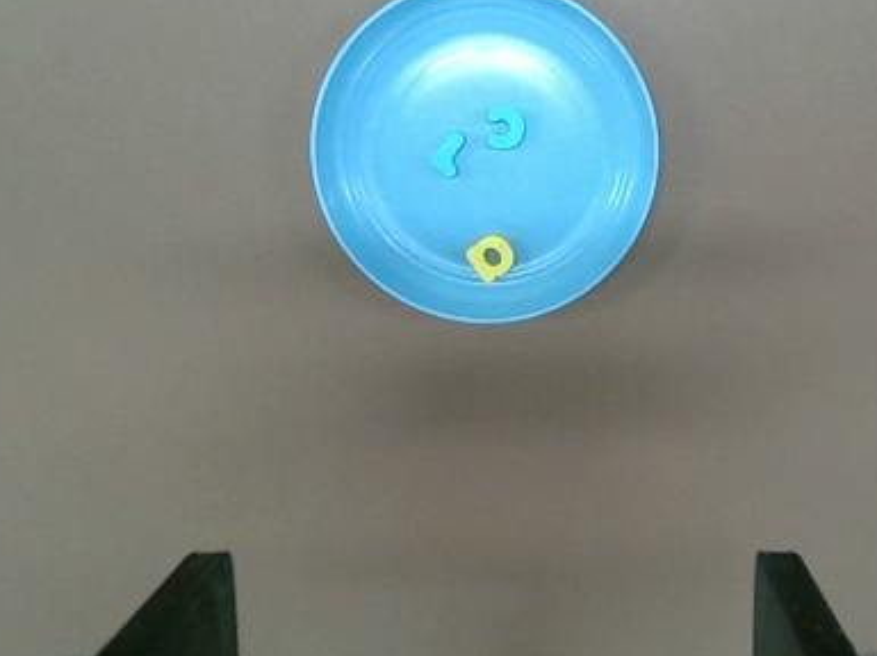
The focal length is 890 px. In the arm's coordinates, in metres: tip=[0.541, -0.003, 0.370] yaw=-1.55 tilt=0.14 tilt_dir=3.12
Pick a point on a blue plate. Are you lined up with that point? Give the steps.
Blue plate: pixel (390, 206)
Going straight down, the gripper lands at: (539, 202)
Gap right in the picture ≈ -0.087 m
Gap up in the picture ≈ 0.000 m
Picture right, in the arm's axes = (cos(yaw), sin(yaw)) = (cos(-1.55), sin(-1.55)) = (0.021, -1.000)
Picture up, in the arm's axes = (-sin(yaw), cos(yaw)) = (1.000, 0.021)
Move = gap right · picture right + gap up · picture up = -0.087 · (0.021, -1.000) + 0.000 · (1.000, 0.021) = (-0.002, 0.087) m
New position = tip + move = (0.541, -0.003) + (-0.002, 0.087) = (0.539, 0.084) m
Length of the move = √((-0.002)² + 0.087²) = 0.087 m
Lined up (within 0.02 m)? 0.087 ≥ 0.02, so no
